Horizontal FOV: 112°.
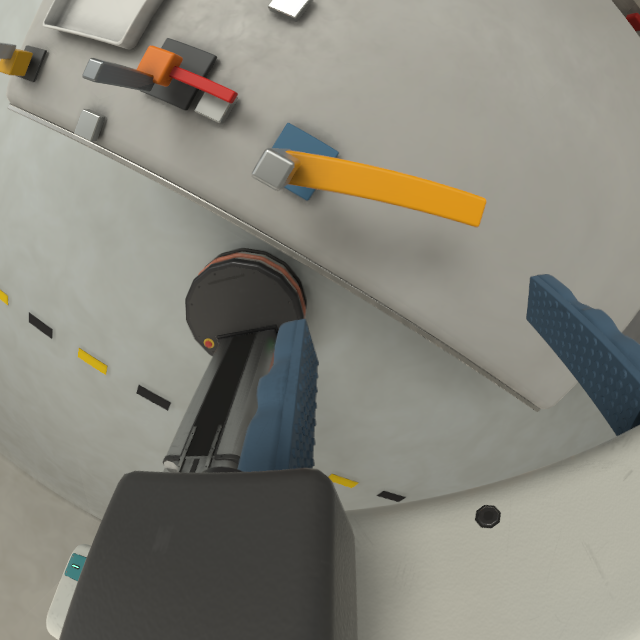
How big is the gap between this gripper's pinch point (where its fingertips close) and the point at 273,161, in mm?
183

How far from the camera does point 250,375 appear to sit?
103.3cm

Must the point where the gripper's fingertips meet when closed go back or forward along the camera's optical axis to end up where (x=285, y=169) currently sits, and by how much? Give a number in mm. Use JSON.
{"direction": "forward", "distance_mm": 115}

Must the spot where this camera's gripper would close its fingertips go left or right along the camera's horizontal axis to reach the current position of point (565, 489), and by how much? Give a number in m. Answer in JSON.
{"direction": "right", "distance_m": 0.043}

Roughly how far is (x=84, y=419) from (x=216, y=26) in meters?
2.74

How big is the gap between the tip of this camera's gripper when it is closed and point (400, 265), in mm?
435

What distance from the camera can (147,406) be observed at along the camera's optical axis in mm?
1905

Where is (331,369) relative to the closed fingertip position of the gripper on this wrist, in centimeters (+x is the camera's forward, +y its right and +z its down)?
(154.6, 6.2, 24.9)

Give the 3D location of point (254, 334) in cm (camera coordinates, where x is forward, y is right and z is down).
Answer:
(127.1, -25.8, 5.7)

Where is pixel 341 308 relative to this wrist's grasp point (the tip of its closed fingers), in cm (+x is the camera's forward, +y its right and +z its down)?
(137.0, 10.2, -6.1)

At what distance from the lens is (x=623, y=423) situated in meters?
0.06

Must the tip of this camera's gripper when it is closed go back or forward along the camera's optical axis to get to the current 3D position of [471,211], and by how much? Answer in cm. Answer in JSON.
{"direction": "forward", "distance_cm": 17.4}

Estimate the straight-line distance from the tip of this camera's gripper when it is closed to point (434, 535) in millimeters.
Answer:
101

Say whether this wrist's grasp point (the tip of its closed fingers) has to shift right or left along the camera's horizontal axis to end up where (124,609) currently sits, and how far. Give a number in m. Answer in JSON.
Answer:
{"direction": "left", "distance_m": 0.018}

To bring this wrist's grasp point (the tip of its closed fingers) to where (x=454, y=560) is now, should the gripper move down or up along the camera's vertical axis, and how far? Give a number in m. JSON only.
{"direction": "down", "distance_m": 0.027}

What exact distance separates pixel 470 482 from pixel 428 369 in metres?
1.36

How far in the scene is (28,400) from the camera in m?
2.04

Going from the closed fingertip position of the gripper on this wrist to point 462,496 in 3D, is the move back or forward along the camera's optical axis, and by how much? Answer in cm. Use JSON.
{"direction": "back", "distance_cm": 9.1}

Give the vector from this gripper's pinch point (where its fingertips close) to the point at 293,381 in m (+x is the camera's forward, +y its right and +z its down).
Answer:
(-0.038, -0.006, 0.011)

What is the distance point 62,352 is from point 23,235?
32.57 inches
